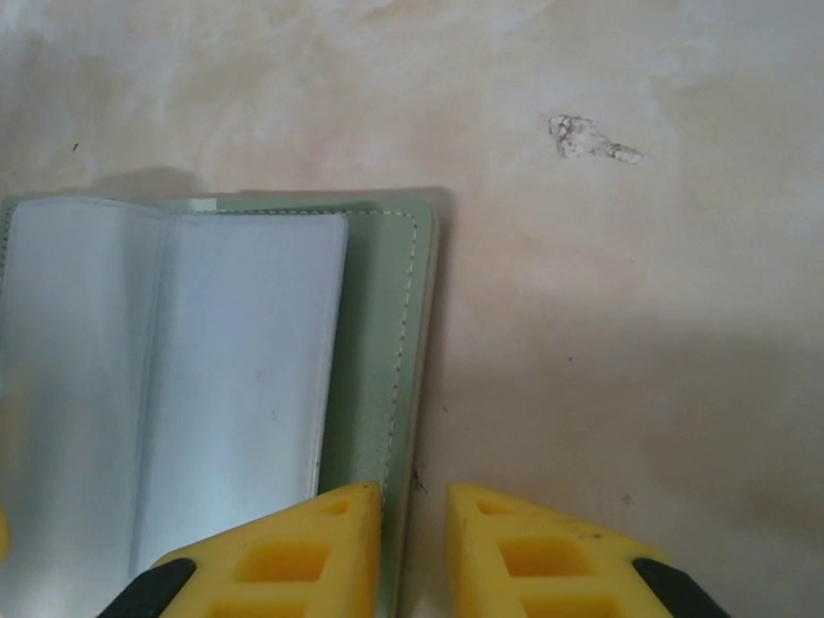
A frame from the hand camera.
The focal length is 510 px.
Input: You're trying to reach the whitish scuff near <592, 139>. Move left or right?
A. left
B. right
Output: B
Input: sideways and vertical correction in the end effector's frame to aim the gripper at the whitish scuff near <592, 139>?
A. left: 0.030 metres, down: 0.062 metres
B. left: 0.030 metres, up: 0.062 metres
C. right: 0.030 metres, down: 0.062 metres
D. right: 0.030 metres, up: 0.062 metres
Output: D
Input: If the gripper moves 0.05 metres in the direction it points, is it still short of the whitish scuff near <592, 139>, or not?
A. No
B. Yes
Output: A
